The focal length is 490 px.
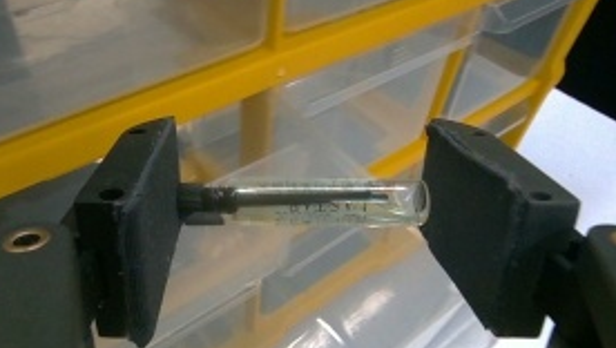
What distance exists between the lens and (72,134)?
12.4 cm

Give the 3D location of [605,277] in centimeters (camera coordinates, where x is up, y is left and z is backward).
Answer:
(-1.5, -4.1, -7.0)

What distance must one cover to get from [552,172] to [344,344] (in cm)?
28.1

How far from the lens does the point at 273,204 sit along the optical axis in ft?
0.300

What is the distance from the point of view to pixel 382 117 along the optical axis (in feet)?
0.802

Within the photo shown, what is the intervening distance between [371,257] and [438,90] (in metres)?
0.135

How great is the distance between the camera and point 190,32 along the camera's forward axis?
14.1 cm

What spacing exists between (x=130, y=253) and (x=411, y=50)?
16.6cm

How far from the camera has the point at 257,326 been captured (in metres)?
0.295

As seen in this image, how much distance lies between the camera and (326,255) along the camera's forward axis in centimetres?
31.9

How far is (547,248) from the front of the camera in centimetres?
8.4

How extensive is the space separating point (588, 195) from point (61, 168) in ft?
1.516

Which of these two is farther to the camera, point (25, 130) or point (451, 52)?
point (451, 52)

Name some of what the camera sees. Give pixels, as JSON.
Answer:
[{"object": "small glass tube", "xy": [322, 201]}]

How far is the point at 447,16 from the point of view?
21.5 centimetres

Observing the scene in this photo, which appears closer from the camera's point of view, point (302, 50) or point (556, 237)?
point (556, 237)

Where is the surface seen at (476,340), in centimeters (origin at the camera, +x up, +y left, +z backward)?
(-11.4, -11.4, -33.5)

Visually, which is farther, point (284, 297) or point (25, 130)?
point (284, 297)
